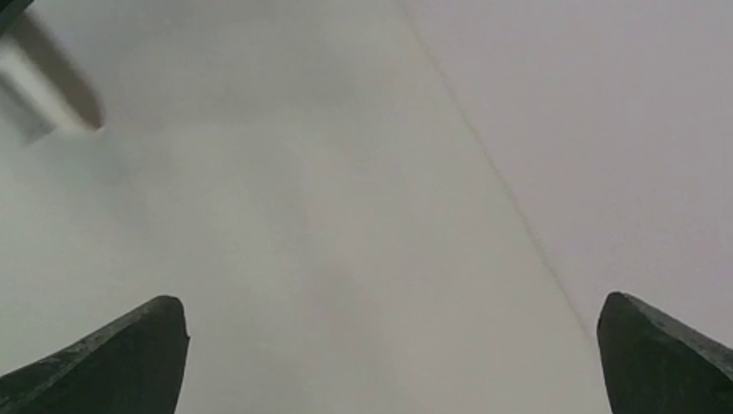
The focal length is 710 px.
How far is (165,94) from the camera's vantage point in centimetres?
38.2

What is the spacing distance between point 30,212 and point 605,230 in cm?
44.4

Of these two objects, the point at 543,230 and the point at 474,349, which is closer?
the point at 474,349

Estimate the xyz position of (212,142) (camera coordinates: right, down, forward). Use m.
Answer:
(-0.083, -0.035, 0.392)

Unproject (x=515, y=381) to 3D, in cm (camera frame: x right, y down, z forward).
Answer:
(10.7, 12.6, 50.0)

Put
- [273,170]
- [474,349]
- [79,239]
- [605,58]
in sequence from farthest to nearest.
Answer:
[605,58]
[474,349]
[273,170]
[79,239]

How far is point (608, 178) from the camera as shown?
570mm

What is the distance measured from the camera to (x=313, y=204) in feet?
1.401

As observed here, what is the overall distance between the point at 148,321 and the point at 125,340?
1.2 centimetres

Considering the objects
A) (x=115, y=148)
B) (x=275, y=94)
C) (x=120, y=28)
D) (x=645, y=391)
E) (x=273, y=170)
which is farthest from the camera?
(x=275, y=94)

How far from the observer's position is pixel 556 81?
1.883 feet

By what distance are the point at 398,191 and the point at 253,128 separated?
0.123 metres

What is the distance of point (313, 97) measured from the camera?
473 mm

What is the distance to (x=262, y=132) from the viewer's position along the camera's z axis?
1.391 feet

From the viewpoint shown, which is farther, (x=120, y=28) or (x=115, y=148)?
(x=120, y=28)

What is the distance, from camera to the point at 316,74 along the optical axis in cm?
48.7

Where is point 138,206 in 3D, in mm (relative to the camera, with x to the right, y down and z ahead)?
(-107, 0, 340)

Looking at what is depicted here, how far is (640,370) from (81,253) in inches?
9.97

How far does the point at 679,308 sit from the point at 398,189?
0.263m

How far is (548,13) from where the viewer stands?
22.17 inches

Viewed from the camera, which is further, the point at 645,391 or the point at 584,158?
the point at 584,158

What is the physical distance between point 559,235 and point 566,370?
0.386ft

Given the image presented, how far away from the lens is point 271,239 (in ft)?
1.286
